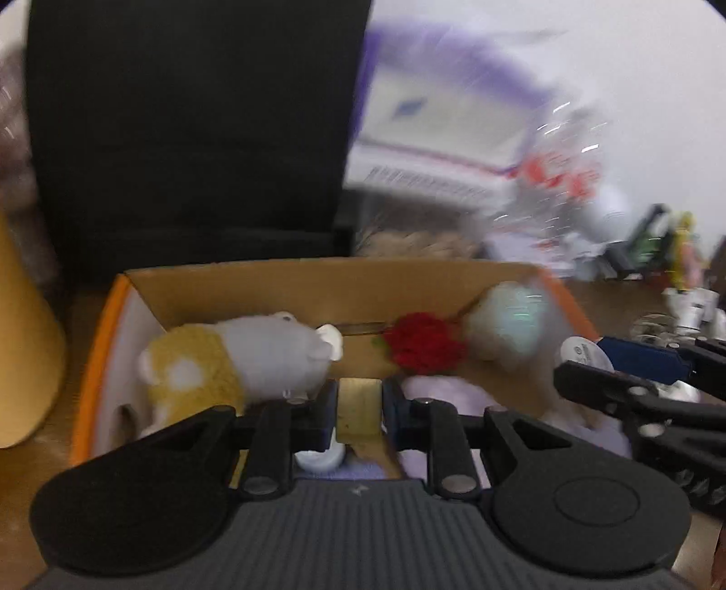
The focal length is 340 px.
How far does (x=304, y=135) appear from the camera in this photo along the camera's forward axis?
7.47 inches

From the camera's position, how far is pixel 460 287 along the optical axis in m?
0.254

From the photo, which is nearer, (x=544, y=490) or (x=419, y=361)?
(x=544, y=490)

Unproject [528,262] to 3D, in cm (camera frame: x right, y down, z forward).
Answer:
(15.0, -3.6, 27.9)

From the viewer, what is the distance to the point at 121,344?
157 millimetres

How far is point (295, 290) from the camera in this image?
8.58 inches

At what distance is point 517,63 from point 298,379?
1.119 ft

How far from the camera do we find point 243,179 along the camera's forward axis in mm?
204

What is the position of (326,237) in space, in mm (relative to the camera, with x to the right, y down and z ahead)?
(-27, -48, 248)

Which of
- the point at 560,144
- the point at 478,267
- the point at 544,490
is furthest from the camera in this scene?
the point at 560,144

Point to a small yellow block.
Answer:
[361, 406]

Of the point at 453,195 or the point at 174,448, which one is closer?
the point at 174,448

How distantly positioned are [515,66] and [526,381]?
0.297 meters

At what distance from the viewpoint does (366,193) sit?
0.220 metres

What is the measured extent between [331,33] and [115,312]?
0.656 feet

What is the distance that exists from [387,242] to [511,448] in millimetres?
197

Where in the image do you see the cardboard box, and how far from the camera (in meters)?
(318, 282), 0.219 meters

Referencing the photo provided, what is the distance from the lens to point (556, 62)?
24.3 cm

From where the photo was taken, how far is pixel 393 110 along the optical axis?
0.493 feet
